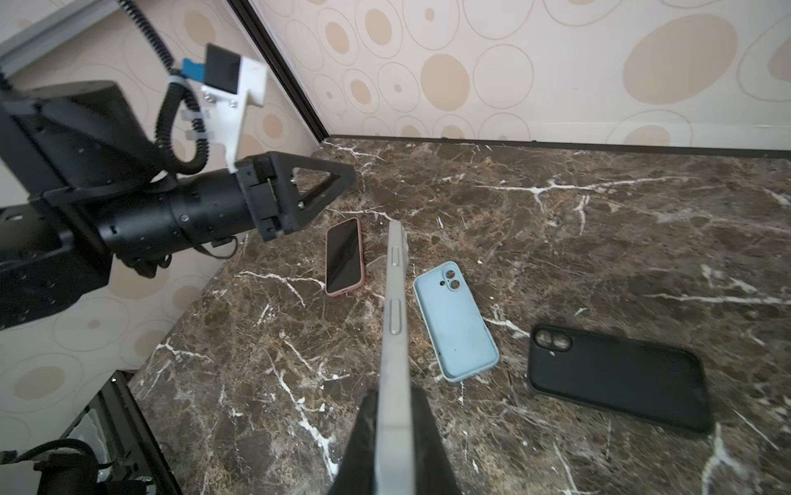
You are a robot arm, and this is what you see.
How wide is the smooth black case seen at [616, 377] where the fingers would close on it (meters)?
I'd estimate 0.073 meters.
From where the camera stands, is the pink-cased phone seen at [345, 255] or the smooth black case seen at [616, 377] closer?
The closer one is the smooth black case.
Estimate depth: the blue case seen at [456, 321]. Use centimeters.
It's roughly 37.9 centimeters from the lens.
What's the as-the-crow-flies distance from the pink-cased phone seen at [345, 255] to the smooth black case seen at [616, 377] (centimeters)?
They're about 41.2 centimeters apart.
